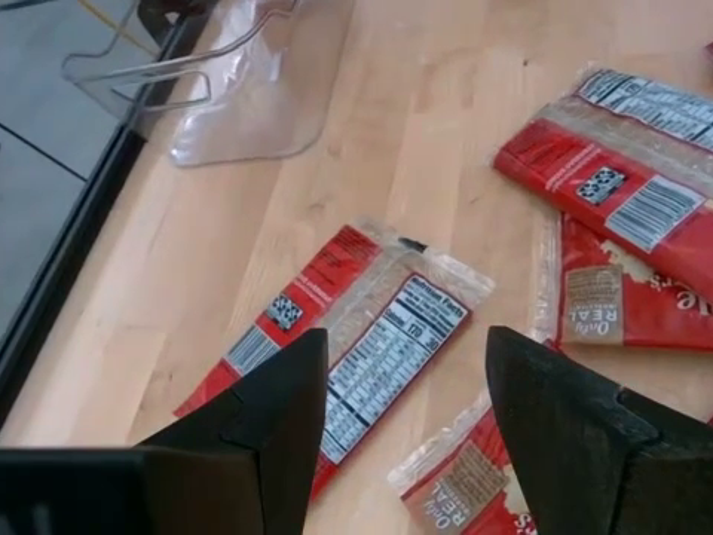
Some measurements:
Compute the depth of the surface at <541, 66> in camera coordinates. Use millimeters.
Approximately 337mm.
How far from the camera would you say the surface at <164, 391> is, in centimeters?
I'd say 31.1cm.
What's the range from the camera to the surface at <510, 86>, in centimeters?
About 33.8cm from the camera.
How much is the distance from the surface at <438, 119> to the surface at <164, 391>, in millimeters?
I'd say 264mm.
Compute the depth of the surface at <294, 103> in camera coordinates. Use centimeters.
Estimated at 40.5cm.
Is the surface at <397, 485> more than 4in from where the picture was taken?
yes
